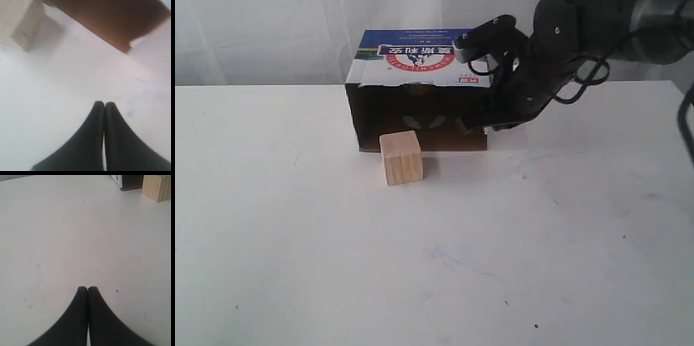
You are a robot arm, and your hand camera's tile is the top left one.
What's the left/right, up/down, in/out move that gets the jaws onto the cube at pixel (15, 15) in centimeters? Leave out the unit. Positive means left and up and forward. +9.7, +6.4, +10.4
